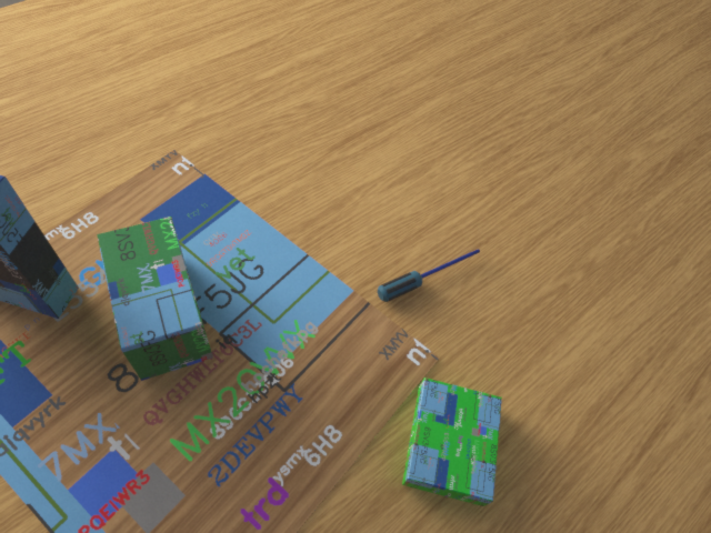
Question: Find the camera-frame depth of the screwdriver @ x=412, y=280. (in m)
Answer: 0.579m

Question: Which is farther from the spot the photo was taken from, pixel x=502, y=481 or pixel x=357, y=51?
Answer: Pixel x=357, y=51

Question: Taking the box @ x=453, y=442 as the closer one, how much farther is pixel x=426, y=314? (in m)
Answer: 0.097m

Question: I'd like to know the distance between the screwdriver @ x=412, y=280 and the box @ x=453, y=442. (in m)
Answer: 0.172m

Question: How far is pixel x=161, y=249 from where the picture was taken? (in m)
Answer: 0.501m

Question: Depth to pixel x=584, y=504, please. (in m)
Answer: 0.495m

